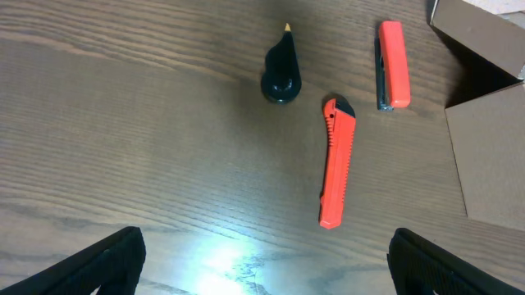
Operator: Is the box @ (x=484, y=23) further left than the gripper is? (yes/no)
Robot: No
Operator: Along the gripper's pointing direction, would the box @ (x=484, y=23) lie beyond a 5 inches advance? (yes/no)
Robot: Yes
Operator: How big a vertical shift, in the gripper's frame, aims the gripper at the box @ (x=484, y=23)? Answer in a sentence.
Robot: Viewed through the wrist-mounted camera, the box @ (x=484, y=23) is displaced vertically from the gripper's boresight by 2.7 inches up.
